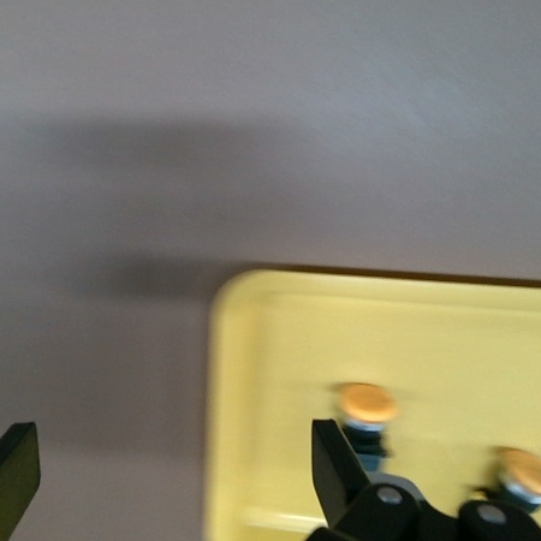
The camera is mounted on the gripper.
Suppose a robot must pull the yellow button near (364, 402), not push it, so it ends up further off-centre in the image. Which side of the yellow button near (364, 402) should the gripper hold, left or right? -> Right
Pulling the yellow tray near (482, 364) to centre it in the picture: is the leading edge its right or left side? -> Left
